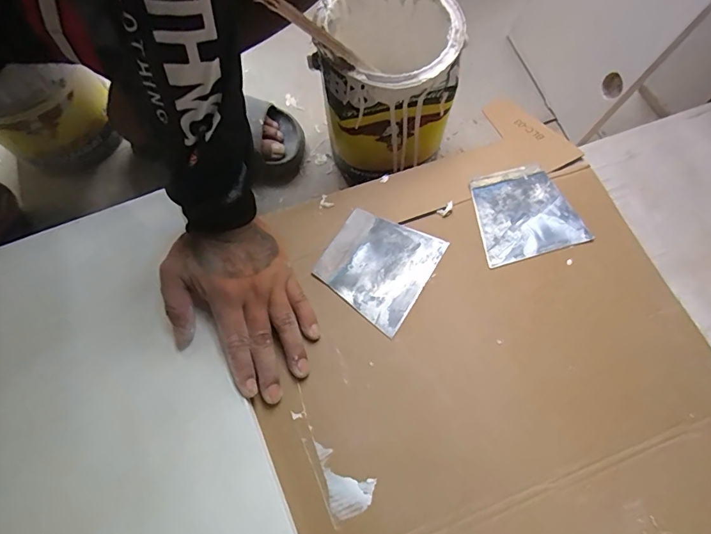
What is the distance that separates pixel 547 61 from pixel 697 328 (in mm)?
472

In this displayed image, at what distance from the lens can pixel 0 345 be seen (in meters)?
0.402

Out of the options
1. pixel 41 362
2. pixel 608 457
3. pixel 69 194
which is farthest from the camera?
pixel 69 194

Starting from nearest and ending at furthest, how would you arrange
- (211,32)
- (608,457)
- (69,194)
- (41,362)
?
(211,32)
(608,457)
(41,362)
(69,194)

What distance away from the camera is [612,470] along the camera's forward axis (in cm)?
35.3

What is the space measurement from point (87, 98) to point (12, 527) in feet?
1.666

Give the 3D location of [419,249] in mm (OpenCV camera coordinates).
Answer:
(66, -18, 436)

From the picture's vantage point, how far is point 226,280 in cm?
38.0

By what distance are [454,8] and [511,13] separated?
331 mm

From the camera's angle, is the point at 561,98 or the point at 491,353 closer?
the point at 491,353

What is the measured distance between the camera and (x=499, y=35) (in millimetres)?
753

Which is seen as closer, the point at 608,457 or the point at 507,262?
the point at 608,457

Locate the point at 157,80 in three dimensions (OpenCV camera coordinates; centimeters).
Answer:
(-12.3, -11.6, 28.2)

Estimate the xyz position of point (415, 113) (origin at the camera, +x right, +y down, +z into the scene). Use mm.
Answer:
(73, -184, 519)

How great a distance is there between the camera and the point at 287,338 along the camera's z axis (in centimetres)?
39.0

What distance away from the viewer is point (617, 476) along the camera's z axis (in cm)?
35.1

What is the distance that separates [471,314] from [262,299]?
7.62 inches

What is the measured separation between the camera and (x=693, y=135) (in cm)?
47.7

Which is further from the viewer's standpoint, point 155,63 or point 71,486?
point 71,486

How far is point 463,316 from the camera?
0.408 metres

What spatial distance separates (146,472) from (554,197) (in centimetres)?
45.7

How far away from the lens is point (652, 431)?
359 mm

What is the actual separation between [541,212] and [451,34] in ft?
0.713
